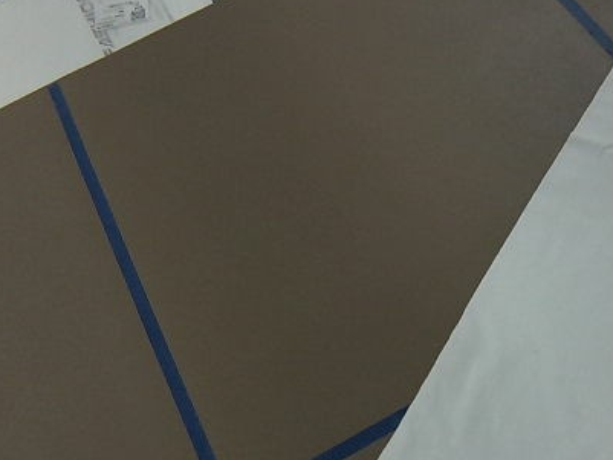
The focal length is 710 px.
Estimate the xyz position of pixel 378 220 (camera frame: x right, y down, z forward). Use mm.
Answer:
(52, -7, 511)

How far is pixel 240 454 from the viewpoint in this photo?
17.87 inches

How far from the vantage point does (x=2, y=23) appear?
0.834 metres

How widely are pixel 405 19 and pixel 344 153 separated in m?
0.136

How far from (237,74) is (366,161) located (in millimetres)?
141

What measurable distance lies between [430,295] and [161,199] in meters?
0.221

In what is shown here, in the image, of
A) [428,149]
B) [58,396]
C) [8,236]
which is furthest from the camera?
[8,236]

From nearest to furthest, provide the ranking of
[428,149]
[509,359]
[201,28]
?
[509,359] → [428,149] → [201,28]

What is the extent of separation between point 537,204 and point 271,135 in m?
0.210

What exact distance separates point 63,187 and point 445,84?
0.311 m

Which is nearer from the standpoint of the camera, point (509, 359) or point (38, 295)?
point (509, 359)

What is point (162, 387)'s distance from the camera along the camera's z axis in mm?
486

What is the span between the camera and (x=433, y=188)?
514 mm

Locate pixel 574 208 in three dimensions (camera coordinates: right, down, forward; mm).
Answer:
(186, -15, 485)

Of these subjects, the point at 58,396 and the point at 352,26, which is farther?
the point at 352,26

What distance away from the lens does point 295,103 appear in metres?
0.574

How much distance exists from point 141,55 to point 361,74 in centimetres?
19.4

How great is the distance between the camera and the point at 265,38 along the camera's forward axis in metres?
0.611

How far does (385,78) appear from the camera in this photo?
56.7 centimetres

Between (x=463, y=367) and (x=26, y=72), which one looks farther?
(x=26, y=72)

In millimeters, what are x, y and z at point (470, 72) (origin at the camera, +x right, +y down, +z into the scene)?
(128, -123, 554)

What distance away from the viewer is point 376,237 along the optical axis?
505mm

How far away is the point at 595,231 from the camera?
47.4 cm
